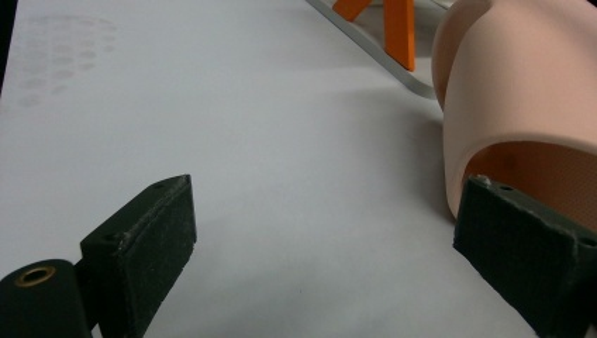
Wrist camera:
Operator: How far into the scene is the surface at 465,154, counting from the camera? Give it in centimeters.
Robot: 13.7
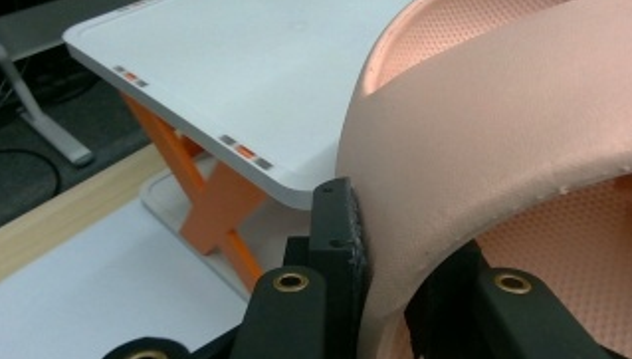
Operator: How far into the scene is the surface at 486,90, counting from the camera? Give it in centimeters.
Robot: 7.8
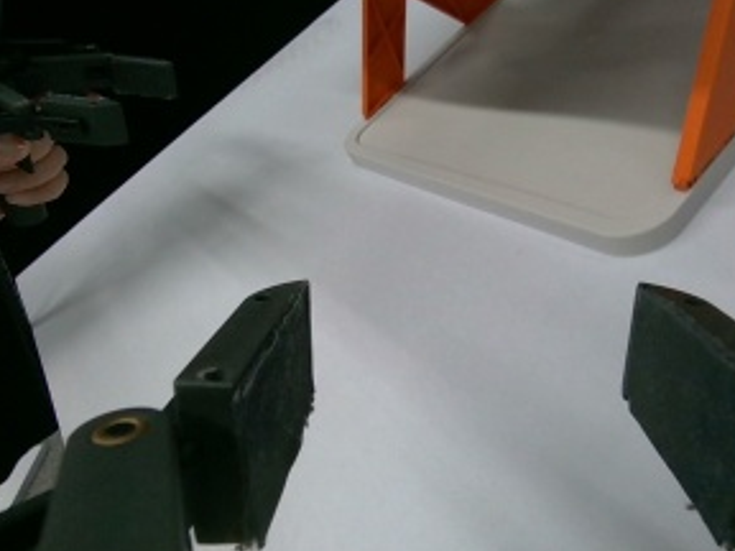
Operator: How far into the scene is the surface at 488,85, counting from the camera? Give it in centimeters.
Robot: 34.1
